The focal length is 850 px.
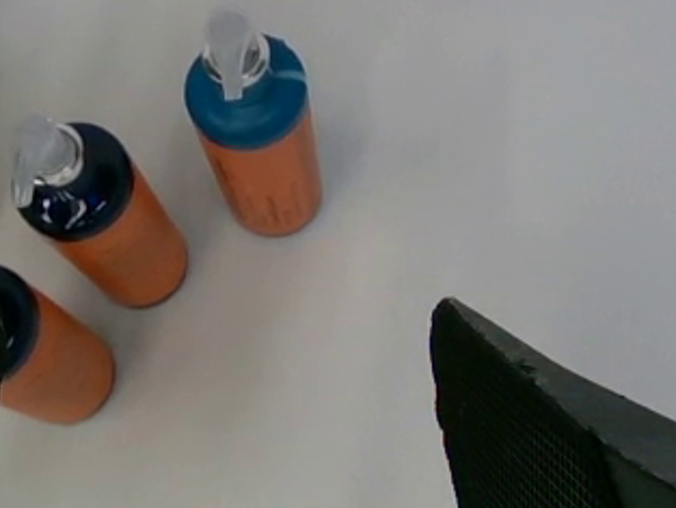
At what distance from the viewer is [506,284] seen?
18.87 inches

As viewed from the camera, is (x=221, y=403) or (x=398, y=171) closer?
(x=221, y=403)

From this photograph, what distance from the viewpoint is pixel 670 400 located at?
45.8cm

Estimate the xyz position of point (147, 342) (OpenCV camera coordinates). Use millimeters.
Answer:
(-108, 50, 476)

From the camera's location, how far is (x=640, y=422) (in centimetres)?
9.9

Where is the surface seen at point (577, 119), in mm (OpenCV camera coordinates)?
(138, -79, 508)

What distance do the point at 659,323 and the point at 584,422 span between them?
40.0 centimetres

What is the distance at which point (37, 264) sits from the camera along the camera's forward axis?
492mm

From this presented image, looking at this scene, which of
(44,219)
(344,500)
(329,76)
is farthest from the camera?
(329,76)

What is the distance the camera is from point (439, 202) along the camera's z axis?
1.626 ft

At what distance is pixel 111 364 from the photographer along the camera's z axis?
46.2 cm

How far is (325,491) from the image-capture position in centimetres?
44.9

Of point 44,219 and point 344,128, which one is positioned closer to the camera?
point 44,219

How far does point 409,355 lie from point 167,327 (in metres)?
0.135

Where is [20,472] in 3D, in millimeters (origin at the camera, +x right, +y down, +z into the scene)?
(-175, 120, 455)

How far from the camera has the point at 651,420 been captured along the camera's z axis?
10.1cm

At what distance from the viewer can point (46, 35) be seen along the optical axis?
54.1 cm

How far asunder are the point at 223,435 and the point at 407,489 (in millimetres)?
99

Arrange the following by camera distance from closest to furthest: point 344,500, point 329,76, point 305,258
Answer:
point 344,500 < point 305,258 < point 329,76

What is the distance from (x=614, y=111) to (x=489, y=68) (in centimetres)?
7.6

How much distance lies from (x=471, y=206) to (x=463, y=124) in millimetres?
52

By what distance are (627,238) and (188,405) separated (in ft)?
0.842

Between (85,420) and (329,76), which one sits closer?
(85,420)
